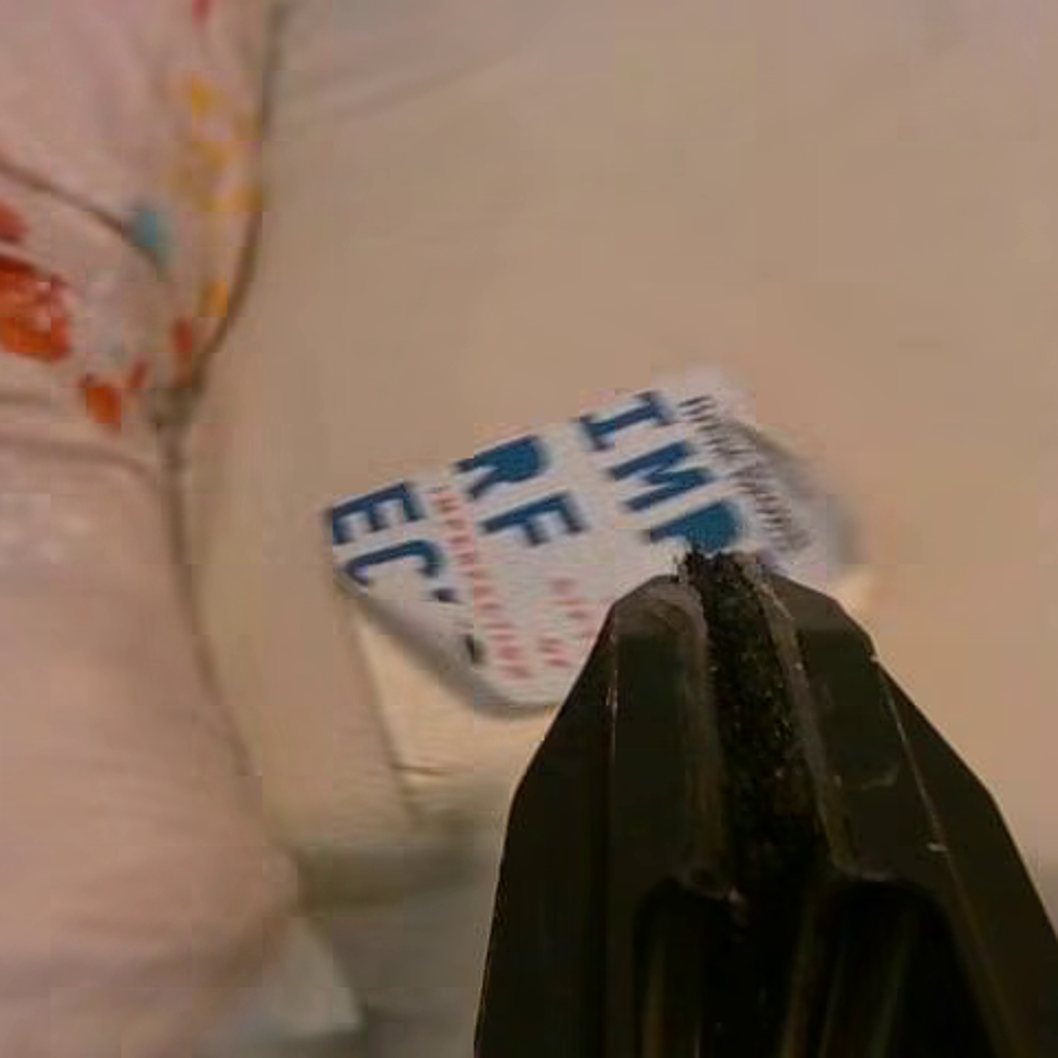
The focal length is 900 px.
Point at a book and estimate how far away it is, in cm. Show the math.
Location: (571, 530)
Edge pixels: (379, 628), (803, 472)
Size in pixels = sqrt((803 - 379)^2 + (628 - 472)^2) = 452 px
Physical size ≈ 17.8 cm
Distance from the camera = focal length * physical size / size in pixels = 900 * 17.8 / 452 = 35.4 cm
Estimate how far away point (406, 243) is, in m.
0.466
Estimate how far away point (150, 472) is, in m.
0.333
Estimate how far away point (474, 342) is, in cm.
43.0
